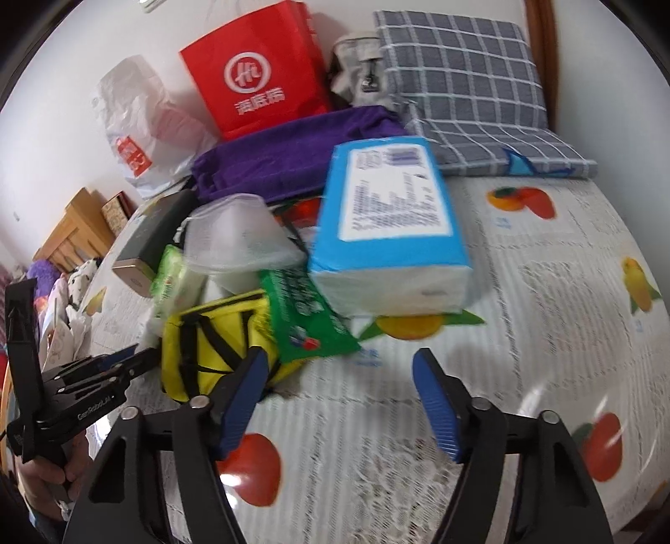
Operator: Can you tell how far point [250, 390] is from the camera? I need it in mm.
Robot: About 89 mm
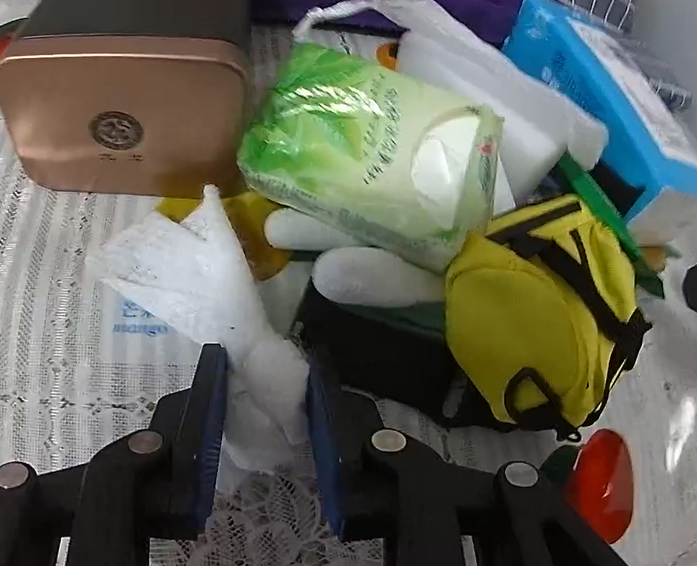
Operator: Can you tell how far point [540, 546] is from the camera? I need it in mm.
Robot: About 58 mm
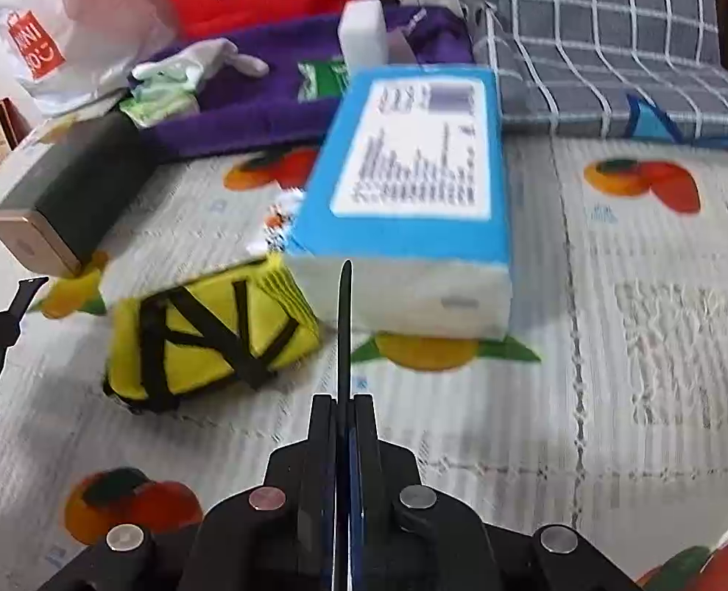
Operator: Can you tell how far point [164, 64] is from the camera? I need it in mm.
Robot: About 345 mm
